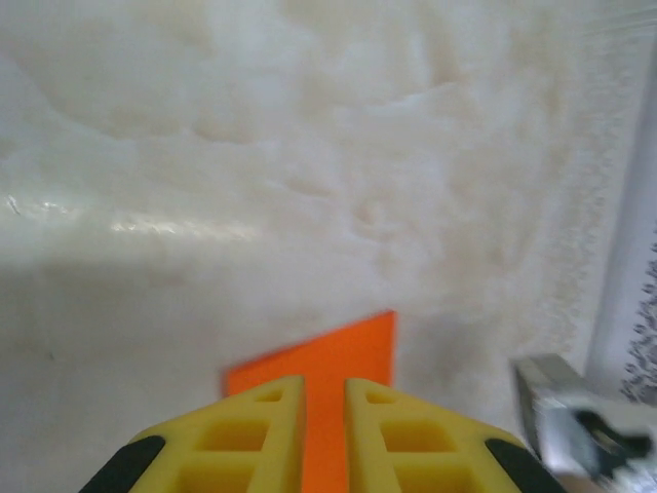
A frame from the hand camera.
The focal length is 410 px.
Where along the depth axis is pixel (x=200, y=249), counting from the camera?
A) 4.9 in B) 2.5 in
A)
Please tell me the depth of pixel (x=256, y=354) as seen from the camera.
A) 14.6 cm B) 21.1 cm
A)
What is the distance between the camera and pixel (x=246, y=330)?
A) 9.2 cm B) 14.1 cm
B)
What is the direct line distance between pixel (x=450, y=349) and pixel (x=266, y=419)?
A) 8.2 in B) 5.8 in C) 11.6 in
A)
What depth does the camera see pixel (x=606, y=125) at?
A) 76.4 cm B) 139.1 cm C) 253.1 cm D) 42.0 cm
D)
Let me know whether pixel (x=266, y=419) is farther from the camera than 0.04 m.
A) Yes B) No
A)
